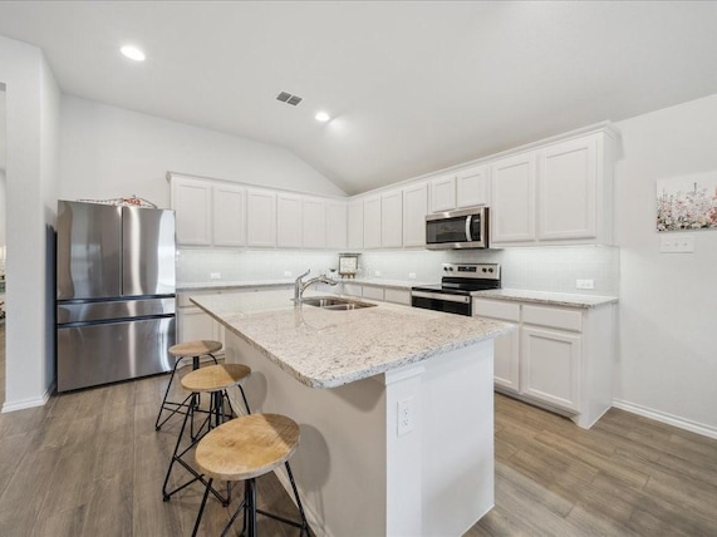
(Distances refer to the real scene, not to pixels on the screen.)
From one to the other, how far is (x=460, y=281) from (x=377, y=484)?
3.10 meters

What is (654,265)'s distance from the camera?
2.64m

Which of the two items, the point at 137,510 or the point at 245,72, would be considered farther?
the point at 245,72

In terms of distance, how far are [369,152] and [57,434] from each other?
4320 mm

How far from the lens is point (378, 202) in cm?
488

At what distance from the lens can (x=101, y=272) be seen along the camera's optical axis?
312 cm

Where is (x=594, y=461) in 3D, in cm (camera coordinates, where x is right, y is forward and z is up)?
(152, 204, -124)

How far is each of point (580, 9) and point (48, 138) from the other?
455 centimetres

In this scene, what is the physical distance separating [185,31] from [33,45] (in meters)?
1.41

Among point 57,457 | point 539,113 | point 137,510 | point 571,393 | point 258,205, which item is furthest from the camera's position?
point 258,205

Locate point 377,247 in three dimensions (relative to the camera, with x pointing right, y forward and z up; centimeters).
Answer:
(29, 491, 32)

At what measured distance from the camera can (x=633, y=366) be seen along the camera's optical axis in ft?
8.98

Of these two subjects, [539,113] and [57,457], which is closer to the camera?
[57,457]

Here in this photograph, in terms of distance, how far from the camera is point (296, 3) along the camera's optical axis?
2.34 m

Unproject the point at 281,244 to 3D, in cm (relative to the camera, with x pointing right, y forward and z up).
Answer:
(-116, 477, 37)

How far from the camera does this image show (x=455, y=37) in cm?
254

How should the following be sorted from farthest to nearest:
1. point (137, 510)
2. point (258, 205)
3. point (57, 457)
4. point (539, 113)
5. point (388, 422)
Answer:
point (258, 205) > point (539, 113) > point (57, 457) > point (137, 510) > point (388, 422)

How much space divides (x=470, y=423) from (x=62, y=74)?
4747 millimetres

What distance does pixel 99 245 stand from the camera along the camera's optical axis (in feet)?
10.2

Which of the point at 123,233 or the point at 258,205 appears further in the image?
the point at 258,205

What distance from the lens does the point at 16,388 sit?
105 inches

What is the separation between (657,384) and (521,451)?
4.78 ft

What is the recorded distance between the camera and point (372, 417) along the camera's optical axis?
1125 millimetres
